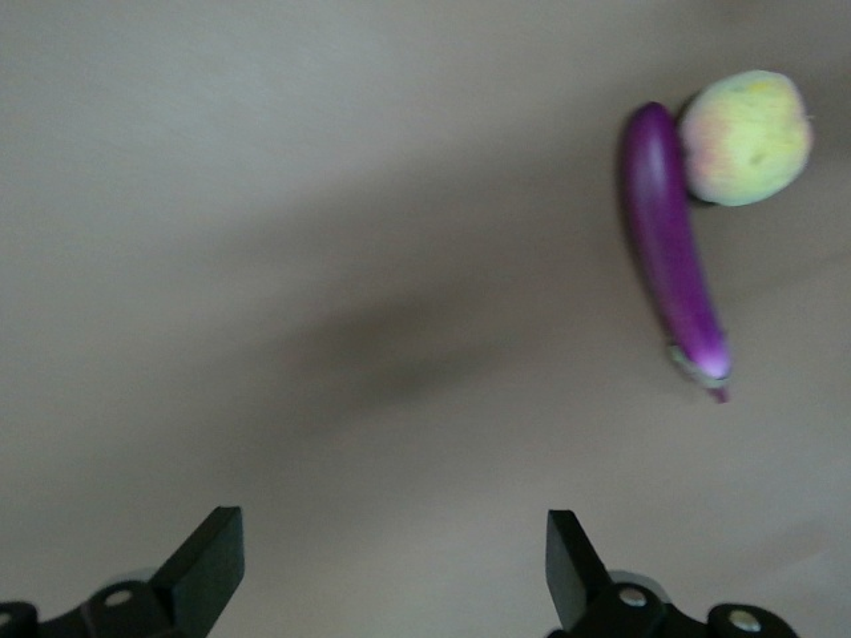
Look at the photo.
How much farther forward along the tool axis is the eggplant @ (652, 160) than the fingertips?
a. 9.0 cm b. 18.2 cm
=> b. 18.2 cm
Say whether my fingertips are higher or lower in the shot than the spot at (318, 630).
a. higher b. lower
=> a. higher
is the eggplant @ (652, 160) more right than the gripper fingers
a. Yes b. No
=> a. Yes
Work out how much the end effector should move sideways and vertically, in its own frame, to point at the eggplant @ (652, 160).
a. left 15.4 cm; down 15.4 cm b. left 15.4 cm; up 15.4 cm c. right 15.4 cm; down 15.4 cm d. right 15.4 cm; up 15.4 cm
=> d. right 15.4 cm; up 15.4 cm
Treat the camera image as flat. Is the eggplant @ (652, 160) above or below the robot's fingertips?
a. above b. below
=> a. above
